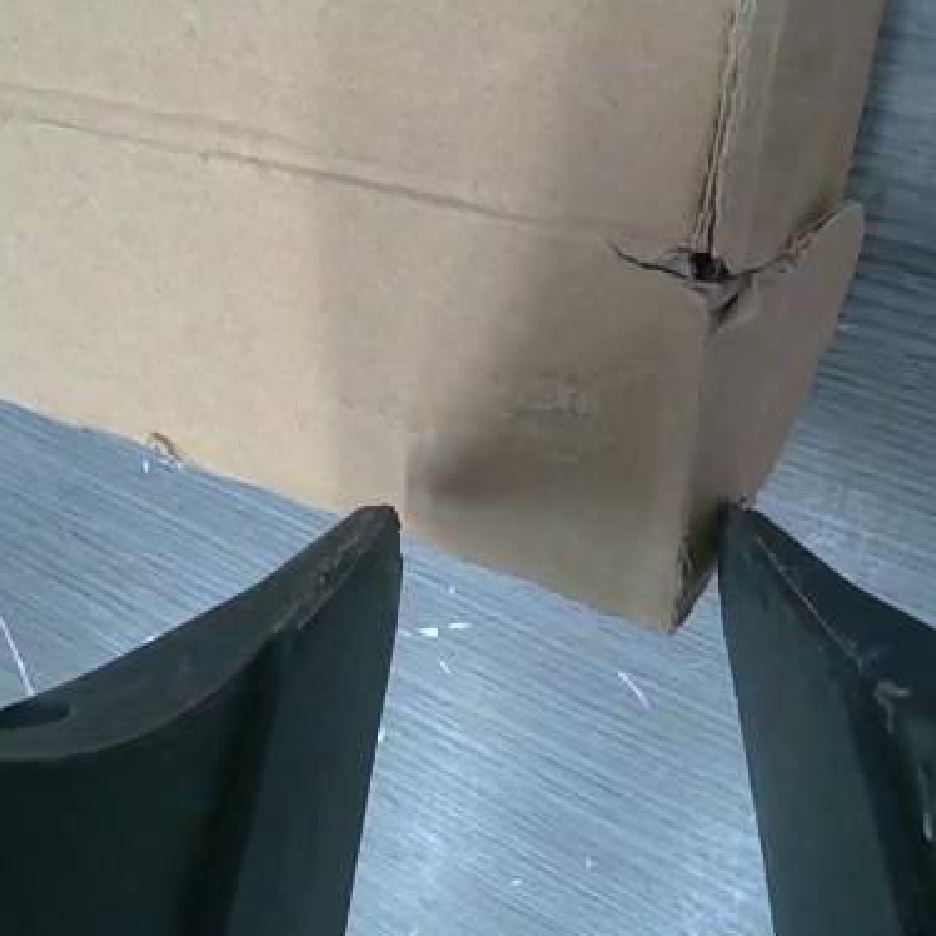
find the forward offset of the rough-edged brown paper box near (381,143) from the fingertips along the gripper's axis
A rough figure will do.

about 3 centimetres

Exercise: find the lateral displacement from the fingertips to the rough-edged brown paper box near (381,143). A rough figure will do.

left: 2 centimetres

